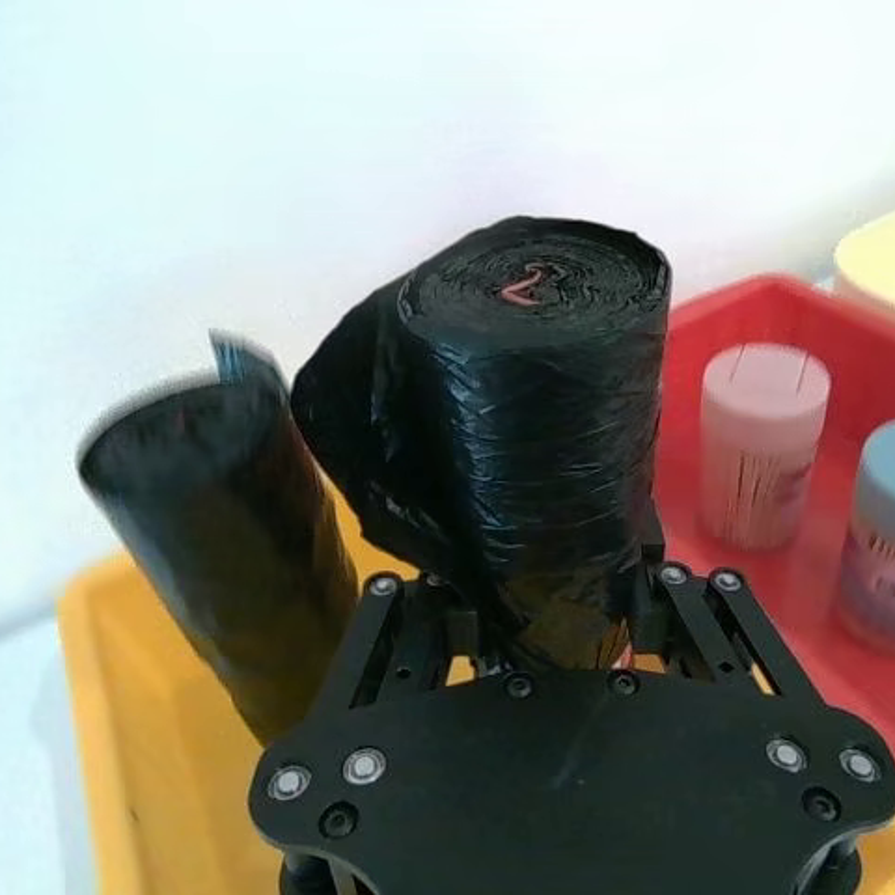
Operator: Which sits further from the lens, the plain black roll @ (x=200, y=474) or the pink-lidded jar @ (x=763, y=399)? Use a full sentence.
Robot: Between the plain black roll @ (x=200, y=474) and the pink-lidded jar @ (x=763, y=399), the one that lies farther from the camera is the pink-lidded jar.
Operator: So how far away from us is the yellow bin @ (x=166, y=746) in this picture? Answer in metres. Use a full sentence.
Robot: The camera sees the yellow bin @ (x=166, y=746) at a depth of 0.267 m.
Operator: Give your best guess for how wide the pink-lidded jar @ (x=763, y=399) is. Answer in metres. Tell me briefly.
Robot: Measured across, the pink-lidded jar @ (x=763, y=399) comes to 0.045 m.
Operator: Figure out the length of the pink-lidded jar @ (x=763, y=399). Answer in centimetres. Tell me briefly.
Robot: At its longest, the pink-lidded jar @ (x=763, y=399) measures roughly 9.1 cm.
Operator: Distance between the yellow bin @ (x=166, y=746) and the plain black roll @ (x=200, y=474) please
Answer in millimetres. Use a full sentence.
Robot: The distance from the yellow bin @ (x=166, y=746) to the plain black roll @ (x=200, y=474) is 163 mm.
